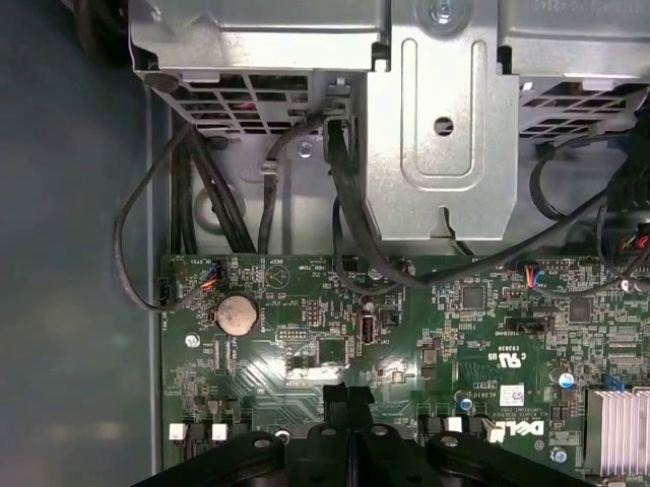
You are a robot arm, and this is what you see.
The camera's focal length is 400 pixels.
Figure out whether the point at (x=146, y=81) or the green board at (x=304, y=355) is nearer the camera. point at (x=146, y=81)
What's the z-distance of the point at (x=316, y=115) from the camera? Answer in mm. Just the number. 172
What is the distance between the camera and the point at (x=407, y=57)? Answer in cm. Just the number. 13
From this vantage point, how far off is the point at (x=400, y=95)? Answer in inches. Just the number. 5
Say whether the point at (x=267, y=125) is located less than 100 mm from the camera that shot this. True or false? false
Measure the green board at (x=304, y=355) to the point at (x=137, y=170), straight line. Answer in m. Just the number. 0.12
